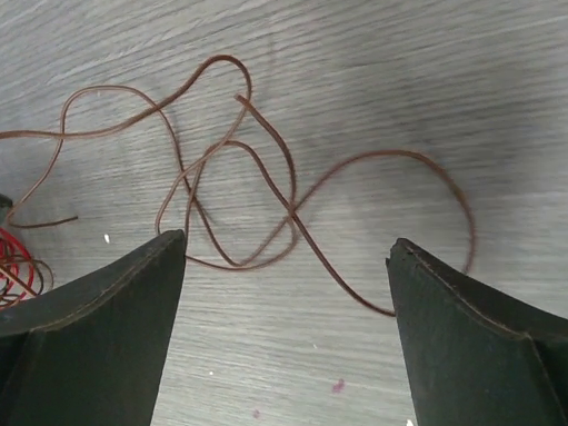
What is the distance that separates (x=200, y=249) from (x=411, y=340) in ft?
0.406

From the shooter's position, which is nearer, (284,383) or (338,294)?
(338,294)

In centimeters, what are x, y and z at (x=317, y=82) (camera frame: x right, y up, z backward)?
(1.2, 4.8, -15.8)

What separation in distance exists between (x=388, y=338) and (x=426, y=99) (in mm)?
99

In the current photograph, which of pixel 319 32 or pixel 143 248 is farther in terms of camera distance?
pixel 319 32

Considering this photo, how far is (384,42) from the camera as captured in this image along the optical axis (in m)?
0.142

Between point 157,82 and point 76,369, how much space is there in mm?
145

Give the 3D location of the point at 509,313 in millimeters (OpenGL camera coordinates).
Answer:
(43, -19, -82)

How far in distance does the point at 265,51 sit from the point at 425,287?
0.347ft

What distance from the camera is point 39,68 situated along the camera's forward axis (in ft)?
0.749

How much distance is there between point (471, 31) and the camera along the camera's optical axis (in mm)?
129

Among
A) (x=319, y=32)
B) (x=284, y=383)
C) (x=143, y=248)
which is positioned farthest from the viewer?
(x=284, y=383)

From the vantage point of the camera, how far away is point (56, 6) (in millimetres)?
207

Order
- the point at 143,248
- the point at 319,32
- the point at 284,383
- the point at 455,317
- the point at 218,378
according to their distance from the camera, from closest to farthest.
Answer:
the point at 455,317 < the point at 143,248 < the point at 319,32 < the point at 284,383 < the point at 218,378

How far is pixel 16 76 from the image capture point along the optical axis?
240mm

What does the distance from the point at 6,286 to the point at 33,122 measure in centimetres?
12.8

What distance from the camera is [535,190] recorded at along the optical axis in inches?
5.38

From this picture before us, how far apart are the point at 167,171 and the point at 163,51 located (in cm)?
5.6

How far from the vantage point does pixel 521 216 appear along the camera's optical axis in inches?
5.57

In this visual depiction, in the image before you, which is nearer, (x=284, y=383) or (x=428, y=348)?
(x=428, y=348)

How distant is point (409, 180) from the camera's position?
6.11 inches

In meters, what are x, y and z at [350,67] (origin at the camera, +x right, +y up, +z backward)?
(0.024, 0.051, -0.150)

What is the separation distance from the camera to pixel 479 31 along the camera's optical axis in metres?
0.128
